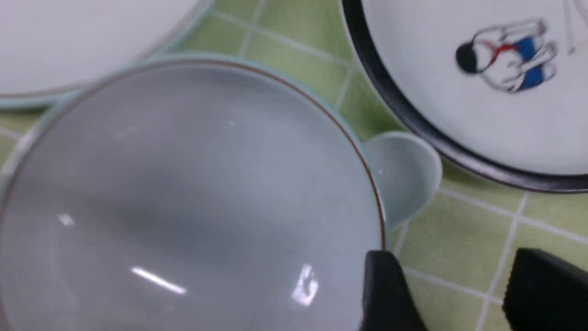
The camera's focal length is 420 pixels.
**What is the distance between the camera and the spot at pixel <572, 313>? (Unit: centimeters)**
Approximately 8.6 centimeters.

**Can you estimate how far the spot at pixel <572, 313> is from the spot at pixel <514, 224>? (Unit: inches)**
Approximately 4.2 inches.

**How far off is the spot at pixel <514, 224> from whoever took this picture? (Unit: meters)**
Approximately 0.185 meters.

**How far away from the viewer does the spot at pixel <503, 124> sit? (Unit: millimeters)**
Approximately 178 millimeters.

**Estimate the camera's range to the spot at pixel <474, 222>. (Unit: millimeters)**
Approximately 184 millimeters.

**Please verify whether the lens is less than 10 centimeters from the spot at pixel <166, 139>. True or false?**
False.

